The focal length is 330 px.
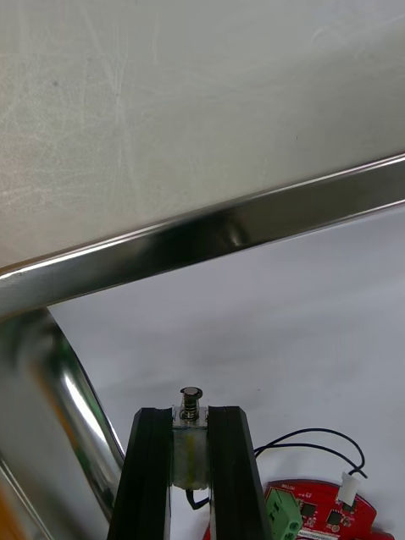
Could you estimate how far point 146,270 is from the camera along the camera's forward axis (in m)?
0.08

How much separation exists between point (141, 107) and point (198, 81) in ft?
0.06

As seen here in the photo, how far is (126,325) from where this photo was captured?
115 mm

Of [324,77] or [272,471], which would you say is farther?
[272,471]

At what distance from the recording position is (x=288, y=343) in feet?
0.40

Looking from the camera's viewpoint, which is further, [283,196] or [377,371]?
[377,371]

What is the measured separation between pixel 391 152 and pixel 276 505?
14.1 cm

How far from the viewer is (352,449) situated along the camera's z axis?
0.14m

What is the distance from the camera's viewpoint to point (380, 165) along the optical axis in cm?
7.5

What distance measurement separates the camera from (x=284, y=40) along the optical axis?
92 mm

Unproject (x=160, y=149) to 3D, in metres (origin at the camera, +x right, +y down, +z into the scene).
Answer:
(-0.013, -0.037, 0.099)

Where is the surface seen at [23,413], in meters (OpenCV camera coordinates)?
(-0.060, 0.048, 0.110)

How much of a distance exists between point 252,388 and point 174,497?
0.209ft

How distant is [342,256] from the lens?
11.2 centimetres

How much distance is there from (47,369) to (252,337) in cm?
7.2

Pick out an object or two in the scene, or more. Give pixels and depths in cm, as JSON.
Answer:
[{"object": "tray", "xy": [253, 227], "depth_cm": 7.8}]

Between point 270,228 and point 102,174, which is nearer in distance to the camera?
point 270,228

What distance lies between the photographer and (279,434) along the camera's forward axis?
137 millimetres
